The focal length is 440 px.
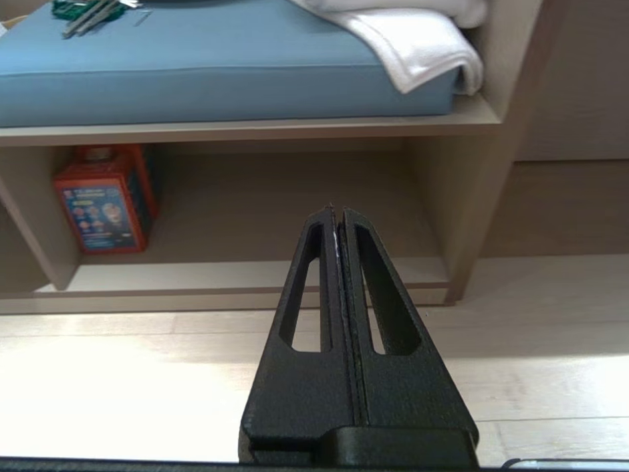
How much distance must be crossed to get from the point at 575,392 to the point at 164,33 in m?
0.931

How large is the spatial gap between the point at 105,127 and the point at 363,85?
38.7 cm

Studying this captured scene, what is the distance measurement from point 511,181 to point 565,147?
212 mm

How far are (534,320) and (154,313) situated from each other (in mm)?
794

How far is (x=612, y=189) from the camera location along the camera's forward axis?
1.221m

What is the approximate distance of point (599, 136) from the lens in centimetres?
127.4

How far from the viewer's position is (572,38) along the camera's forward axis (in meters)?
1.090

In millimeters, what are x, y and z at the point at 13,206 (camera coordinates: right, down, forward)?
(-507, -50, 710)

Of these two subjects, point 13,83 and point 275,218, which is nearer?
point 13,83

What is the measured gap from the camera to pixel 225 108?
640mm

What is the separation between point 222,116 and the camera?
0.649 m

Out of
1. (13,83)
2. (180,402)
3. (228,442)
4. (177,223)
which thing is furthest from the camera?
(177,223)

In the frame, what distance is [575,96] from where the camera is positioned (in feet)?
3.905

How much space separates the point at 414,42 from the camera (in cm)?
61.4

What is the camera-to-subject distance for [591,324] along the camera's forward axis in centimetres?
90.6

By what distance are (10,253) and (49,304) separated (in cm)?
16.9

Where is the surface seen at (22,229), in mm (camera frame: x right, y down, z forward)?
(-516, -11, 748)

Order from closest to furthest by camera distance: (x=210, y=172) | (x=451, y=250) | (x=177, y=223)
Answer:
(x=451, y=250), (x=177, y=223), (x=210, y=172)

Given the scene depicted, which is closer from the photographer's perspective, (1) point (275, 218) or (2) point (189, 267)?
(2) point (189, 267)

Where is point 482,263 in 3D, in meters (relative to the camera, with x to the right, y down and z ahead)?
(0.393, 0.063, 1.029)

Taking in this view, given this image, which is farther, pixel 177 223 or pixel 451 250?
pixel 177 223

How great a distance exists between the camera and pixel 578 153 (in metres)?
1.307

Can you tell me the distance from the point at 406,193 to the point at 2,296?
92.2 cm
